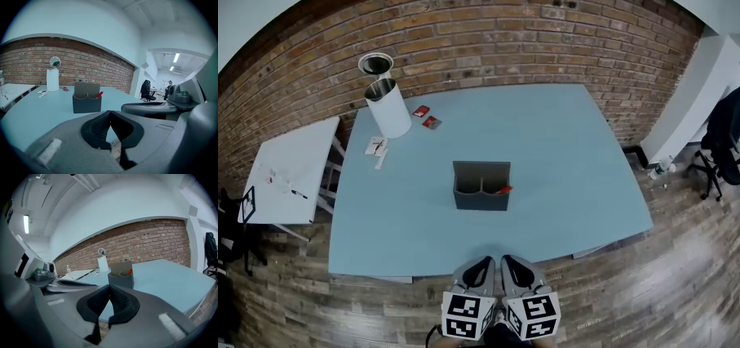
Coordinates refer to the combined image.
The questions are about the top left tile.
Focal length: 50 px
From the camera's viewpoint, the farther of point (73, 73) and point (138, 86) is point (138, 86).
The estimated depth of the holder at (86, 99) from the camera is 25 centimetres.
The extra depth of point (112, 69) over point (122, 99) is 48 centimetres.
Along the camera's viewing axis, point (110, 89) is 89 centimetres out.
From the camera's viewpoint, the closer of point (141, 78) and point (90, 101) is point (90, 101).
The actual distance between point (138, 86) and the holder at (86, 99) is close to 161 centimetres.
